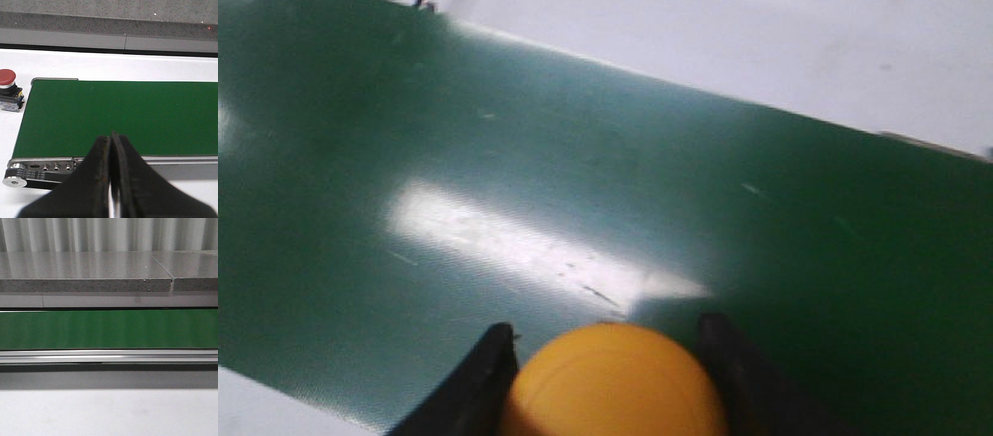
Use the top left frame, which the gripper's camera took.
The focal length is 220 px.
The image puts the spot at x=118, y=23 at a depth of 50.6 centimetres.
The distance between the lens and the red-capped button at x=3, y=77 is 37.5 centimetres.
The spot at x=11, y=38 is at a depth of 54.1 centimetres.
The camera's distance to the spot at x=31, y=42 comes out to 55.1 centimetres.
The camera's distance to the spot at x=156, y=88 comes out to 38.9 centimetres.
